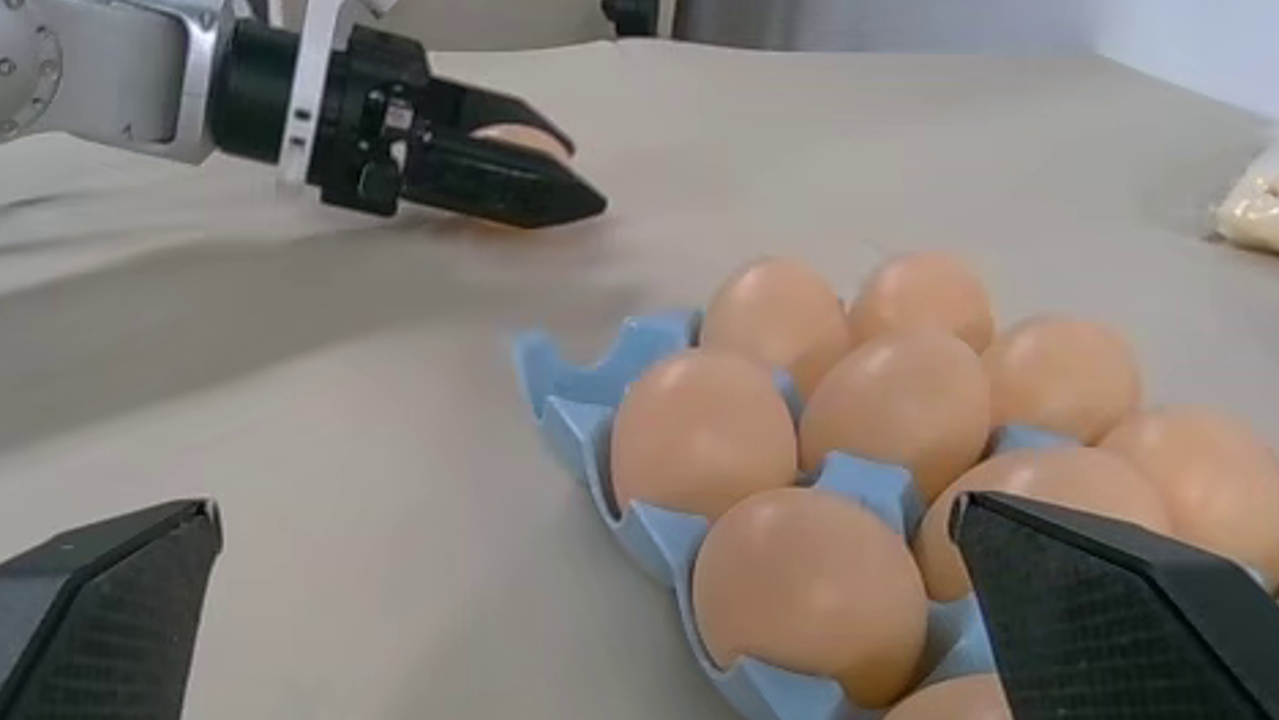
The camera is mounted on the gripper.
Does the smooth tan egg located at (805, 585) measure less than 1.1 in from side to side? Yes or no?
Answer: no
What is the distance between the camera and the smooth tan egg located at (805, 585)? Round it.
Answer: approximately 19 cm
